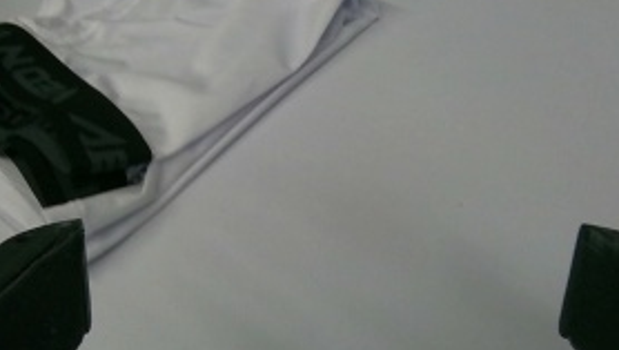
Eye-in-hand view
Looking at this photo, would you say point column 548, row 221 is nearer to the camera than the garment at column 183, row 32?
Answer:
Yes
Distance, the garment at column 183, row 32 to the waistband at column 27, row 108?
Answer:
10.7 centimeters
Check whether the distance from the camera to point column 143, row 210 exceeds 8.9 centimeters.
Answer:
Yes
what depth is the waistband at column 27, row 108 at
Answer:
21.9 centimeters
Okay, point column 10, row 172 versus point column 526, row 190: which one's closer to the camera?
Answer:
Point column 526, row 190
If you stretched a string from point column 143, row 210 straight to point column 548, row 221, how long would it be?
Answer:
15.7 centimeters
What distance is point column 332, row 112 from the camera at?
Answer:
22.7 centimeters
